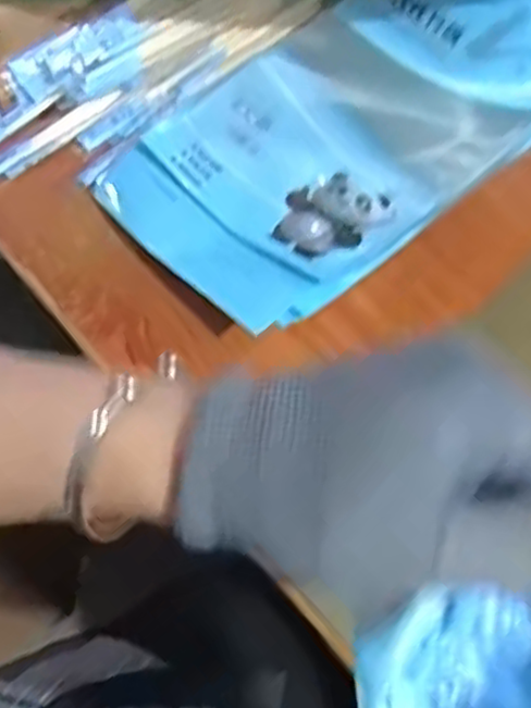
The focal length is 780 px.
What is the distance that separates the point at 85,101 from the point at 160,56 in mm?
72

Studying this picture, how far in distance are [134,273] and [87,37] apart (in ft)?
0.658

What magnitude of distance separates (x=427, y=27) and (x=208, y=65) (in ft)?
0.596

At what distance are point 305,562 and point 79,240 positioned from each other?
0.440 meters

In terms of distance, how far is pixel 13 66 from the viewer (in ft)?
2.060

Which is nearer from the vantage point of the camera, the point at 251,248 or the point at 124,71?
the point at 251,248

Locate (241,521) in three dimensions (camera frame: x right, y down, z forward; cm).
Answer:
(-0.7, 4.5, 20.7)

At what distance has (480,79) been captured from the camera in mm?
627

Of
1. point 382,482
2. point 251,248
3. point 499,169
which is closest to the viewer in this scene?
point 382,482

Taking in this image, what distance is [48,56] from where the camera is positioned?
63.1 cm

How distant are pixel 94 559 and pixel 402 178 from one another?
69.0 cm

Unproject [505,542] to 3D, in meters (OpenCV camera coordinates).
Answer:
(0.063, 0.049, 0.201)

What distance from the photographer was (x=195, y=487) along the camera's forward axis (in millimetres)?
207

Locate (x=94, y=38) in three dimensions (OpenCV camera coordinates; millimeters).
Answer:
(-135, -249, 635)

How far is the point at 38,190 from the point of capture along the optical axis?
62.3 centimetres

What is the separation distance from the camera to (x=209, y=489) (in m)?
0.206

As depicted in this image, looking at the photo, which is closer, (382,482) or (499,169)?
(382,482)

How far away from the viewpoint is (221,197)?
593 millimetres

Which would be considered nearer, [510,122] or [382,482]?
[382,482]

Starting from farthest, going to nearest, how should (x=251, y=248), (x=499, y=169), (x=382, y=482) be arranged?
(x=499, y=169)
(x=251, y=248)
(x=382, y=482)

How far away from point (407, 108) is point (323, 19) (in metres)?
0.109

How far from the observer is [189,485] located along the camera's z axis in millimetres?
207

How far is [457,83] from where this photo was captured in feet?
2.074
